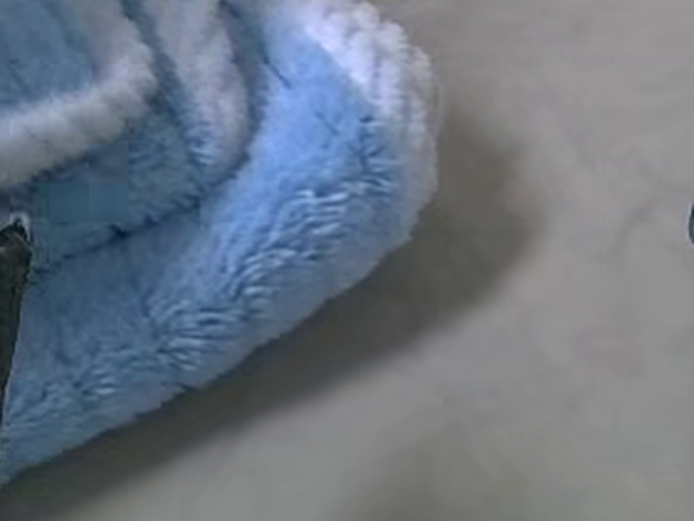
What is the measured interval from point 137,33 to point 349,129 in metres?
0.033

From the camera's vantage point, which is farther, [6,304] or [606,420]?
[606,420]

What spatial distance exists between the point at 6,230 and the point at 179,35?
0.050 metres

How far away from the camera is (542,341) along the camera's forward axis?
0.141m

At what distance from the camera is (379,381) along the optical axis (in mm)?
141

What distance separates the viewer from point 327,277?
0.405 ft

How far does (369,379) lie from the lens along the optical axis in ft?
0.464

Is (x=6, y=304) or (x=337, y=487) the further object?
(x=337, y=487)

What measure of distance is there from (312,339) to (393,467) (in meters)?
0.023

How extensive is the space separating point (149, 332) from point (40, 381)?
15 mm

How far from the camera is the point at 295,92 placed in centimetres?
12.9

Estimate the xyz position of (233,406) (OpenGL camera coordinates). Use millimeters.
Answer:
(-16, -21, -140)

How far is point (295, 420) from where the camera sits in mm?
139

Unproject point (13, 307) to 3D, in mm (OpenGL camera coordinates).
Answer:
(-32, -4, -91)

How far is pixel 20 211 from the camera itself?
12.5cm

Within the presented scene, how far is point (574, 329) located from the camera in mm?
141

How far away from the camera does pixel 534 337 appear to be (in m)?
0.141

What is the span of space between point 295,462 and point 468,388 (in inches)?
1.02

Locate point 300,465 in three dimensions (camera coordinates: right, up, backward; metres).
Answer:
(-0.007, -0.028, -0.135)
